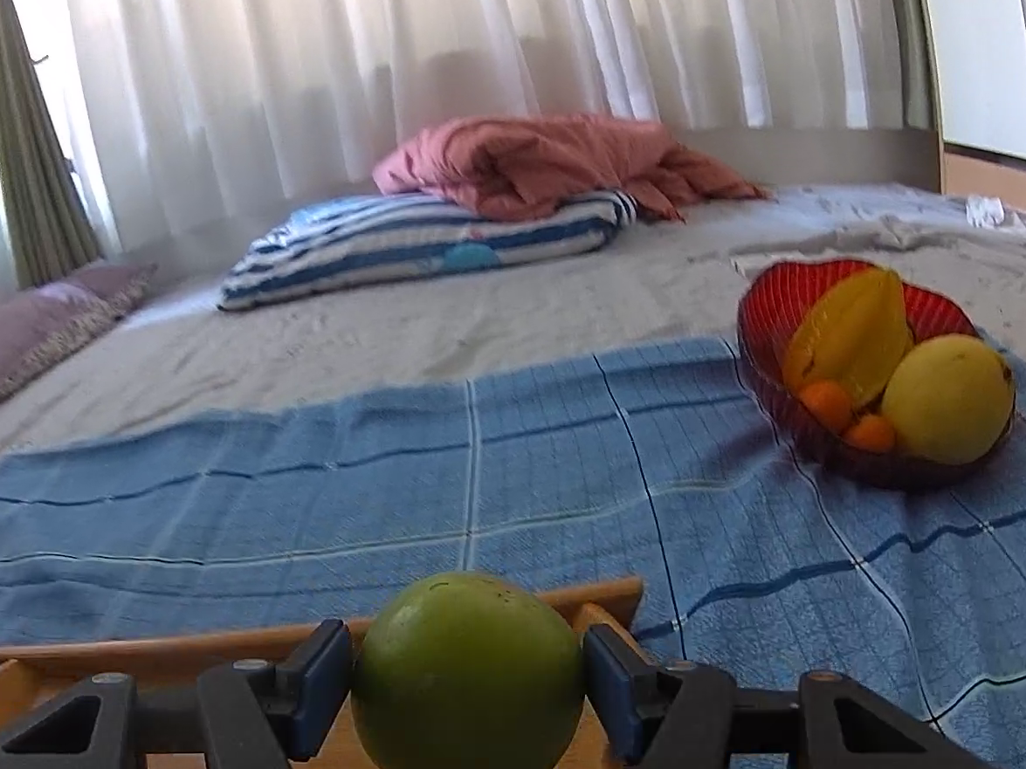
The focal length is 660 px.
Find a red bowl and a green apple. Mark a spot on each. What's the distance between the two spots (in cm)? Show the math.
Red bowl: at (773, 331), depth ≈ 41.7 cm
Green apple: at (467, 684), depth ≈ 11.2 cm
Difference in the image plane ≈ 25.5 cm
Depth difference = 41.7 - 11.2 = 30.5 cm
Total distance = sqrt(difference in the image plane^2 + depth difference^2) = sqrt(25.5^2 + 30.5^2) = 39.8 cm
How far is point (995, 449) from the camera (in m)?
0.31
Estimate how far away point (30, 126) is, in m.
1.17
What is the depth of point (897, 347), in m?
0.35
